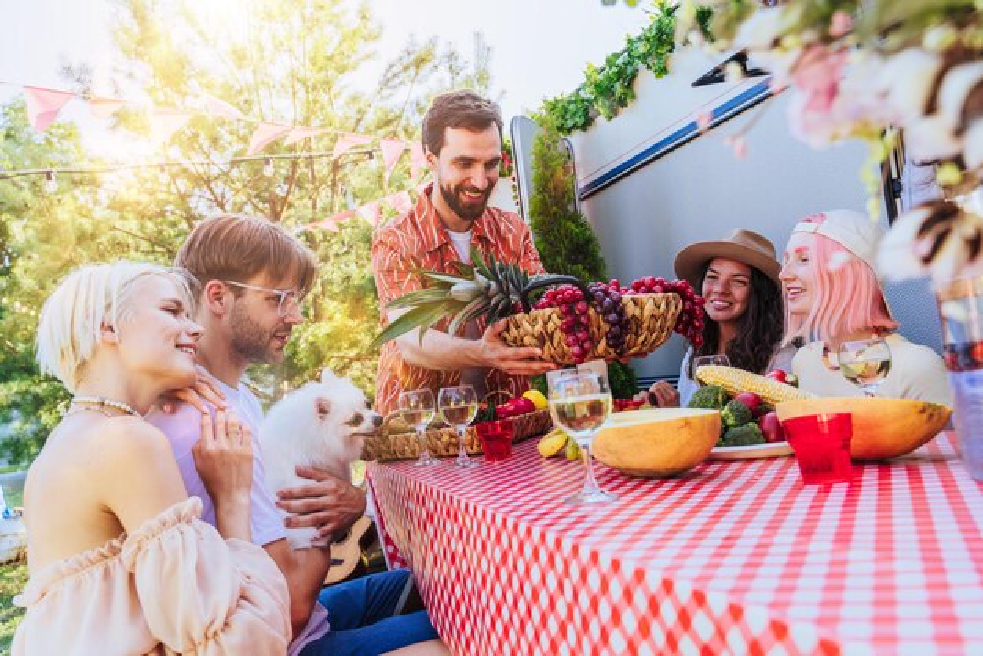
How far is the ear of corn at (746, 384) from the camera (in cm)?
170.4
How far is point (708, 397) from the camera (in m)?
1.729
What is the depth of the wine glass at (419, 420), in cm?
225.6
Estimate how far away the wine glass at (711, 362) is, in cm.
233.4
